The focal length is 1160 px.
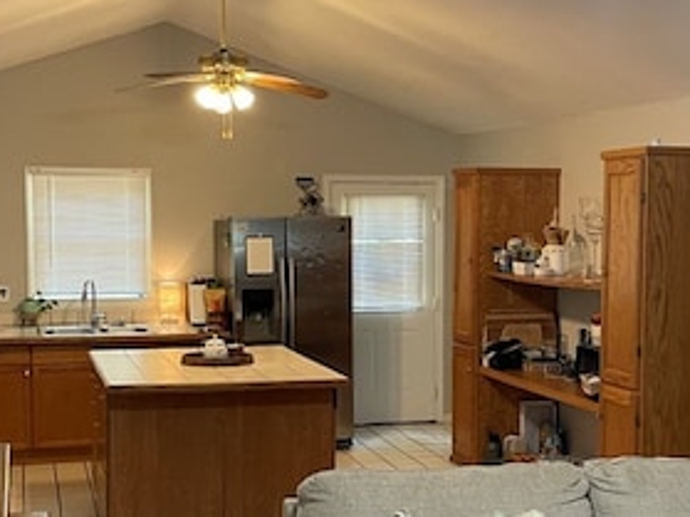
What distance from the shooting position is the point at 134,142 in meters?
8.50

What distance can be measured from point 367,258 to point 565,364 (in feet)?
8.10

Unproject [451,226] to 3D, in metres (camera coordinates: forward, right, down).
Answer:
(9.23, 0.85, -0.25)

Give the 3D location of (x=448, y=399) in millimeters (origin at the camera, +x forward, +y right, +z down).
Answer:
(9351, 844, 1146)

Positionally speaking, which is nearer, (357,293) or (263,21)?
(263,21)

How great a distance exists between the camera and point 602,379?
5685 millimetres

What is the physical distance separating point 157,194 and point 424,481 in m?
5.54

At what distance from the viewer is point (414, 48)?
22.7 ft

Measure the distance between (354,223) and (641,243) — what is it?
156 inches

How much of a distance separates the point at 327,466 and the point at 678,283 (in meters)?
1.96

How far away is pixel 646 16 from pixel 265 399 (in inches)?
101

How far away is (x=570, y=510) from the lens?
3396mm

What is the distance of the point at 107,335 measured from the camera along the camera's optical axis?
7863 millimetres

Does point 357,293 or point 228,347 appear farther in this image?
point 357,293

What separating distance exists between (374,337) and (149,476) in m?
3.67

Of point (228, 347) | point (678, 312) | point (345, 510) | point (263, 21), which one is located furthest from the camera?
point (263, 21)

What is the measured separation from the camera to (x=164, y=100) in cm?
856

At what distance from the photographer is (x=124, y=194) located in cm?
854

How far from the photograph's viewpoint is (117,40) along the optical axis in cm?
841

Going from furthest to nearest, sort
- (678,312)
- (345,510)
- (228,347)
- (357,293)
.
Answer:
(357,293) → (228,347) → (678,312) → (345,510)

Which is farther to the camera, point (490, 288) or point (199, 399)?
point (490, 288)

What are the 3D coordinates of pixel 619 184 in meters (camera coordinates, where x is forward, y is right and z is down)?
(5.49, 1.30, -0.35)

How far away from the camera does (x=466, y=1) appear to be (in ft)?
18.7
